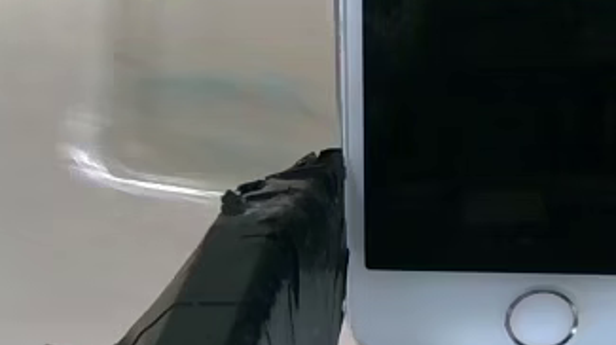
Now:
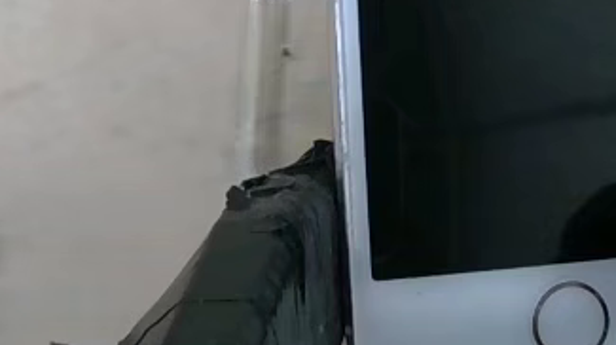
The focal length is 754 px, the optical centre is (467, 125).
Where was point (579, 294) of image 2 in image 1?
moved
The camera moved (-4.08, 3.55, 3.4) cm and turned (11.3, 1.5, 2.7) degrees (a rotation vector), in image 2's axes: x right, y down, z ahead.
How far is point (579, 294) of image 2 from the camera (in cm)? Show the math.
Same point in image 1: it moved, so can't triangulate
Depth ≈ 9.6 cm
